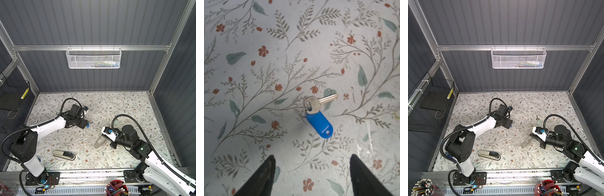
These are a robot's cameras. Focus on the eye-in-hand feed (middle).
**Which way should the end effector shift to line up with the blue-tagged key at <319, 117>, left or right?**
The blue-tagged key at <319, 117> is positioned to the gripper's right.

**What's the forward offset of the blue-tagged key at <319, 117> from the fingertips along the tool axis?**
To be level with the blue-tagged key at <319, 117>, the gripper must still advance 7.3 cm.

